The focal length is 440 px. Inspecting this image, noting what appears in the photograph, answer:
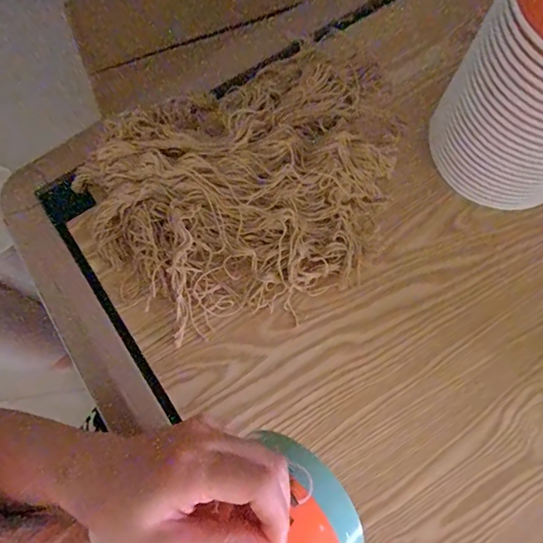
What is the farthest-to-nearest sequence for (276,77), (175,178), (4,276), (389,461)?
1. (4,276)
2. (276,77)
3. (175,178)
4. (389,461)

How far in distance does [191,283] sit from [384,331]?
205 millimetres

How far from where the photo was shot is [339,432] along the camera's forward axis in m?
0.417

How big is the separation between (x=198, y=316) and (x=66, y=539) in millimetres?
227

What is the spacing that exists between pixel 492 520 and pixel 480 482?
1.31 inches

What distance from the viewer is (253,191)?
444 mm

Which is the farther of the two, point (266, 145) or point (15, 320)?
point (15, 320)

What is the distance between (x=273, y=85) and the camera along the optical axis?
50.6cm

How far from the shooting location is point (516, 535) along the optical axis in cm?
39.2

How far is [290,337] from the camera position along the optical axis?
17.79 inches

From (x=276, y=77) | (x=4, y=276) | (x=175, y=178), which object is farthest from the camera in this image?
(x=4, y=276)

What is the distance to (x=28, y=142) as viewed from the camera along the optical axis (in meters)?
0.607

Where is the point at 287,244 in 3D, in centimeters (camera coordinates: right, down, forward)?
(1.6, -2.7, 44.7)

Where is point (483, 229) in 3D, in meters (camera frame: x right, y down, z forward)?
(0.231, -0.045, 0.494)

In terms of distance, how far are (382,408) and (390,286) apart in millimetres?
128

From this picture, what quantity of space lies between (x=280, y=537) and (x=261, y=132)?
371 millimetres

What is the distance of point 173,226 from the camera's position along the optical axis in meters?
0.453

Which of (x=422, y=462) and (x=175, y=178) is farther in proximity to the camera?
(x=175, y=178)

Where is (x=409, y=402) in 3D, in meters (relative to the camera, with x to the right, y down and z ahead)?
(0.136, 0.130, 0.429)

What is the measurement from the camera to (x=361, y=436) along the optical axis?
1.367ft

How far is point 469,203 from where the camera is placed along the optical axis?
507 millimetres

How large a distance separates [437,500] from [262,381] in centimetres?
19.8
